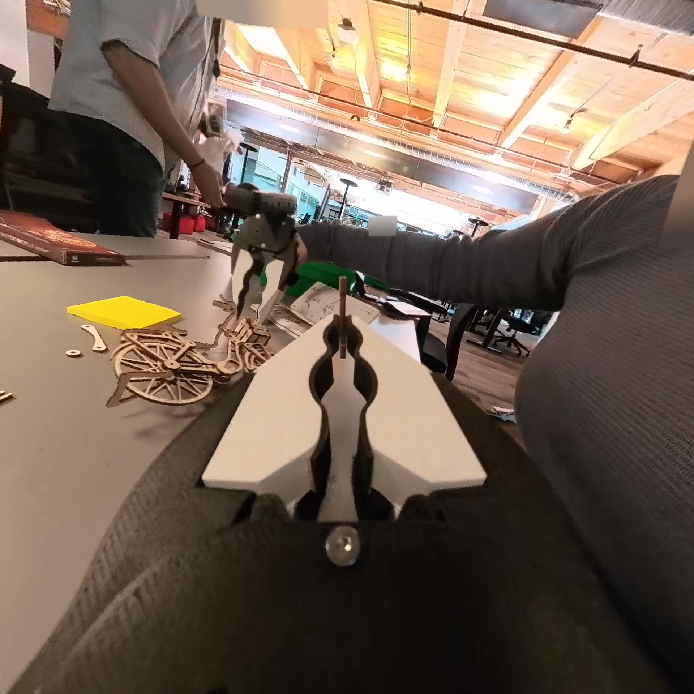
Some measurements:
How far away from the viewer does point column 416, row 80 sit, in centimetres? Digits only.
470.8
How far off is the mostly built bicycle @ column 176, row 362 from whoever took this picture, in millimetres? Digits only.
224
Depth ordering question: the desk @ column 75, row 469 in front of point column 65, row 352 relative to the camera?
Yes
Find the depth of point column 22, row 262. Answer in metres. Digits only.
0.390
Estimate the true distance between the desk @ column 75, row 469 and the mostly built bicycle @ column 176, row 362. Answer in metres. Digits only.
0.086
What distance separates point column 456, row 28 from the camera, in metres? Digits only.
2.986
